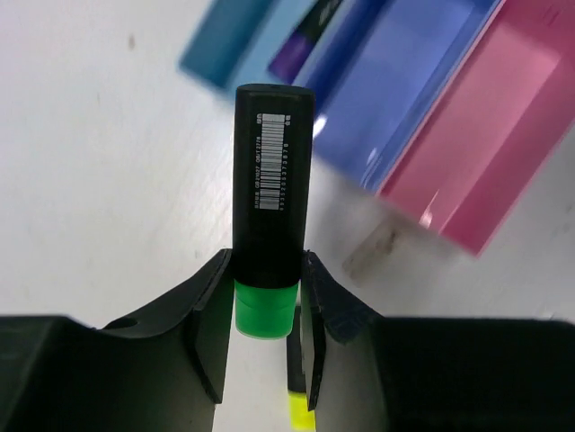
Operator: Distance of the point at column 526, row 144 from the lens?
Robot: ~23.4 cm
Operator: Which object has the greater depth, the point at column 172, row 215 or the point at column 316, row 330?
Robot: The point at column 172, row 215
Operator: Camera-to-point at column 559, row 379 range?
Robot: ~3.0 cm
